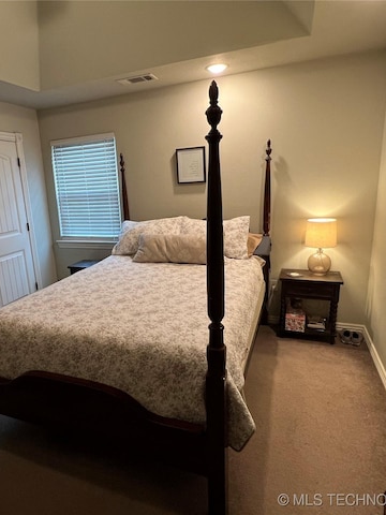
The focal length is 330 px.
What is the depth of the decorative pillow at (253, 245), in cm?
298.3
